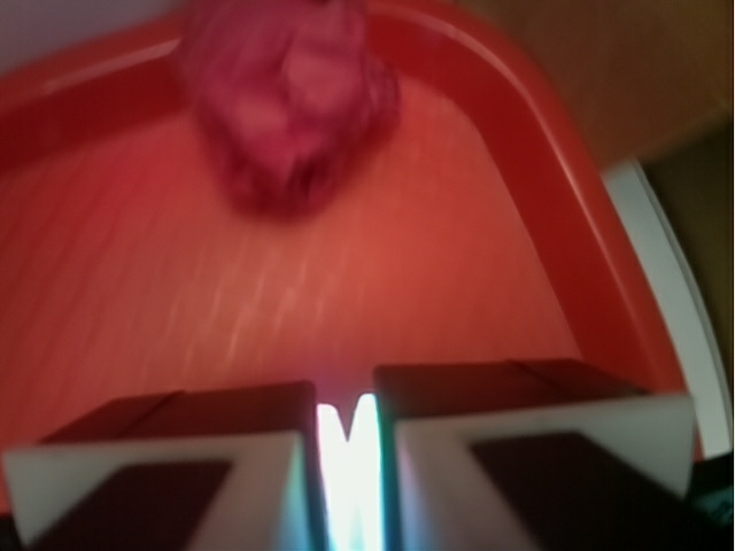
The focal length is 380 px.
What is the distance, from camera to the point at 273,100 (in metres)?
0.068

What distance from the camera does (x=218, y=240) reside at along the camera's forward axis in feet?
0.319

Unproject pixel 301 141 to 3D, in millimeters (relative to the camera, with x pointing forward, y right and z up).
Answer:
(71, -9, 26)

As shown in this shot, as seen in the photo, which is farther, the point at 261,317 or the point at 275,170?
the point at 261,317

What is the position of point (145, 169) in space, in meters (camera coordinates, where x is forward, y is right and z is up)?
(0.097, -0.054, 0.029)

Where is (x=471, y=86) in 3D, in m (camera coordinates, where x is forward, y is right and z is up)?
(0.105, 0.035, 0.055)

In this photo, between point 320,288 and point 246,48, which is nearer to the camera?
point 246,48

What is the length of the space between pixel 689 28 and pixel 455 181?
6.2 centimetres

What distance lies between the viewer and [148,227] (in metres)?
0.095

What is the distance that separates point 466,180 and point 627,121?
4.1cm

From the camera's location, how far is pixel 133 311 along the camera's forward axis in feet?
0.301

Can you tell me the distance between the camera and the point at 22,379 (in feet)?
0.279

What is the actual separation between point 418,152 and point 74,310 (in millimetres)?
100

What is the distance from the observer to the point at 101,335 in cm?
9.0

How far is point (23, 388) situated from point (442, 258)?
0.365 feet

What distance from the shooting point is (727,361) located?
0.121 meters

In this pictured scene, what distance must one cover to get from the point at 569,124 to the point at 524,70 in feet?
0.062

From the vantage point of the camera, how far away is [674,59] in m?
0.068

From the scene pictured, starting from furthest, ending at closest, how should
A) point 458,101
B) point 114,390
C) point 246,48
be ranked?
point 458,101 > point 114,390 > point 246,48

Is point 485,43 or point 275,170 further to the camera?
point 485,43

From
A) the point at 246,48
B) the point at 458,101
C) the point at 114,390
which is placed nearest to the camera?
the point at 246,48

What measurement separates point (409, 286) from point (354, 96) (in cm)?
5.1

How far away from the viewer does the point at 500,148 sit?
0.107 metres
